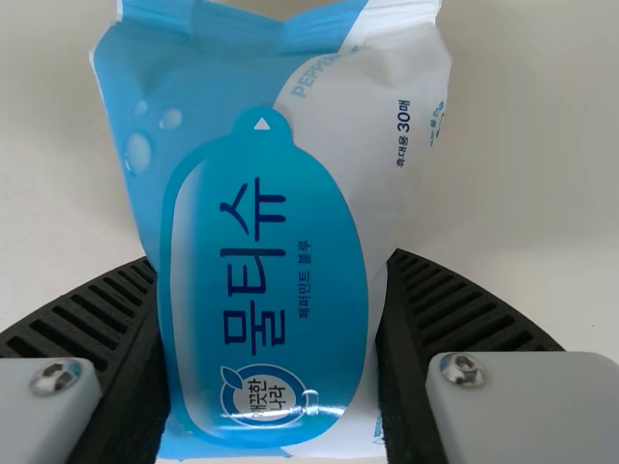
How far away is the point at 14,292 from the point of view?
14.5 cm

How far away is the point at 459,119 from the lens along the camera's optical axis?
132 mm

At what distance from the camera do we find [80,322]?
7.9 centimetres

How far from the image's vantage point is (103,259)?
0.14 meters

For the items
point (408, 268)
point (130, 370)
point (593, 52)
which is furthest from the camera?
point (593, 52)

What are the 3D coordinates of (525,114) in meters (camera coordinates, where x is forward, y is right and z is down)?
(0.132, 0.076, -0.041)

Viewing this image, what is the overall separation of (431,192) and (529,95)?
1.84 inches

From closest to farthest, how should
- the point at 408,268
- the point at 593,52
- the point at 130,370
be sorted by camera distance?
the point at 130,370, the point at 408,268, the point at 593,52

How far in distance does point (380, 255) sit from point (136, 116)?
0.06 meters

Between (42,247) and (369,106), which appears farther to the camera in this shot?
(42,247)

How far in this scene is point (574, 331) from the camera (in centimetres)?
15.2

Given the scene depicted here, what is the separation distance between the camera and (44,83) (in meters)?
0.13

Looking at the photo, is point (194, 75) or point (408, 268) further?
point (408, 268)

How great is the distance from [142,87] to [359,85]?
44 millimetres

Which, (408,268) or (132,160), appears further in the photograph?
(408,268)

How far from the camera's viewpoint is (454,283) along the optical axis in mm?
92

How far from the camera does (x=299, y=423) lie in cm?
8.7

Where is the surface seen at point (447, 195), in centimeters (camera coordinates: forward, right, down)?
(13.8, 5.0, -1.3)

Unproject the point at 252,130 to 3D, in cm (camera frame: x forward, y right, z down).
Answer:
(7.5, -1.1, -2.0)

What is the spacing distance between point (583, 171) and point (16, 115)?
20.2 centimetres

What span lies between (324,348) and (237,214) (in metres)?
0.03

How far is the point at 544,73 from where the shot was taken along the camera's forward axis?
0.13 meters
